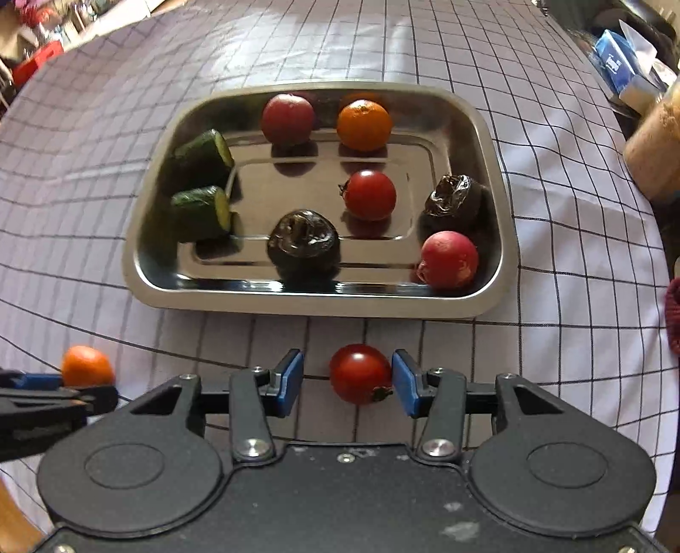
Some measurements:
Give the depth of the dark wrinkled fruit seen at (304, 244) relative to the camera. (in inches)
Answer:
7.1 in.
For this image, determine the depth of the small round red tomato seen at (360, 373). (in inches)
Answer:
5.5 in.
What is the distance between the camera and the pinkish-red round fruit seen at (450, 259), in inches?
Answer:
6.8 in.
Measure the straight-line distance from the pinkish-red round fruit seen at (450, 259) to the dull red round fruit seen at (288, 119). (in inches)
Answer:
5.9 in.
What is the distance between the camera and the dull red round fruit seen at (288, 119), in inches?
Answer:
8.1 in.
I'm trying to figure out if pixel (427, 57) or the rectangular stainless steel tray seen at (505, 264) is closer to the camera. Which?
Answer:
The rectangular stainless steel tray seen at (505, 264).
